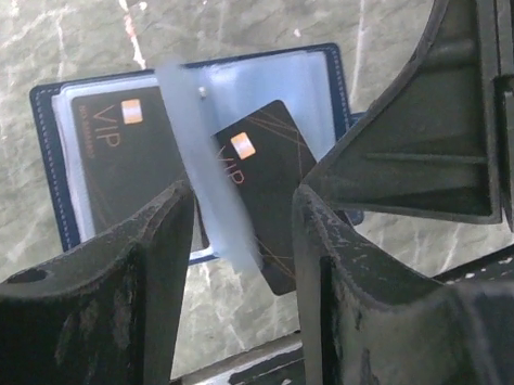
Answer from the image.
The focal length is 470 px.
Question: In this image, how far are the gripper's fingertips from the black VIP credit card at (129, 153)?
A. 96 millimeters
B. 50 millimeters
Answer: A

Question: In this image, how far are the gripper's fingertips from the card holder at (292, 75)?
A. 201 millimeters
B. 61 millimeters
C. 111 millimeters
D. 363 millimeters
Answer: C

